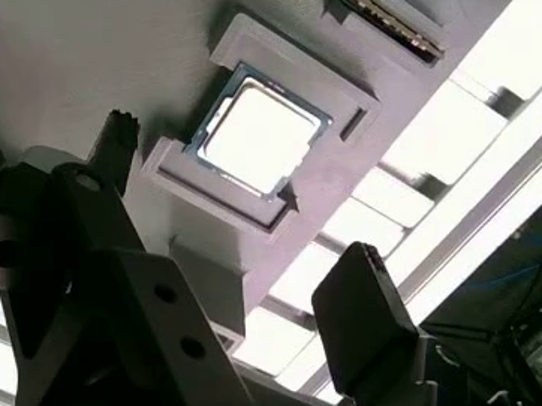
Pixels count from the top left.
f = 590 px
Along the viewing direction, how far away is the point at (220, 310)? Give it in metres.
0.213 m
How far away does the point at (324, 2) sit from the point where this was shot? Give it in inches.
7.7 in
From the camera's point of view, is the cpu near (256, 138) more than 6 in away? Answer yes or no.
yes
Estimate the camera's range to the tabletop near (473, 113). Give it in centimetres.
22.7 cm
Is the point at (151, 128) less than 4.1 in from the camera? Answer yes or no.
no
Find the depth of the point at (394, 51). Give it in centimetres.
18.2 cm
